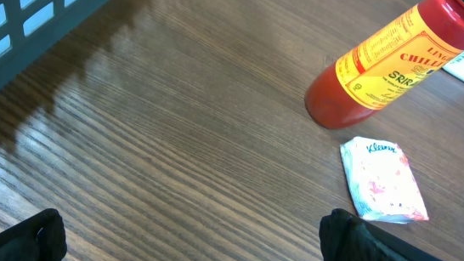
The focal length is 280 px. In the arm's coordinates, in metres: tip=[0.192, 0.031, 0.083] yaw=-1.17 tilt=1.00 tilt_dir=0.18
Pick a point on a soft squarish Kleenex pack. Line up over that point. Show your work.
Soft squarish Kleenex pack: at (386, 195)
Spot straight below the gripper: (146, 248)
Error right in the image: about 0.197 m
Error up in the image: about 0.044 m
Image right, in the arm's axes = (cos(yaw), sin(yaw)) = (cos(-1.17), sin(-1.17)) = (0.390, -0.921)
Image up, in the arm's axes = (-sin(yaw), cos(yaw)) = (0.921, 0.390)
Move = error right * image right + error up * image up = 0.197 * (0.390, -0.921) + 0.044 * (0.921, 0.390) = (0.117, -0.164) m
New position = tip + move = (0.192, 0.031) + (0.117, -0.164) = (0.309, -0.133) m
Length of the move = sqrt(0.117^2 + (-0.164)^2) = 0.201 m
Lined up before moving (within 0.02 m)? 0.201 >= 0.02, so no
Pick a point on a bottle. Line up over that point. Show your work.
Bottle: at (421, 40)
Spot straight below the gripper: (146, 248)
Error right in the image: about 0.162 m
Error up in the image: about 0.128 m
Image right, in the arm's axes = (cos(yaw), sin(yaw)) = (cos(-1.17), sin(-1.17)) = (0.390, -0.921)
Image up, in the arm's axes = (-sin(yaw), cos(yaw)) = (0.921, 0.390)
Move = error right * image right + error up * image up = 0.162 * (0.390, -0.921) + 0.128 * (0.921, 0.390) = (0.181, -0.099) m
New position = tip + move = (0.192, 0.031) + (0.181, -0.099) = (0.373, -0.068) m
Length of the move = sqrt(0.181^2 + (-0.099)^2) = 0.206 m
Lined up before moving (within 0.02 m)? 0.206 >= 0.02, so no
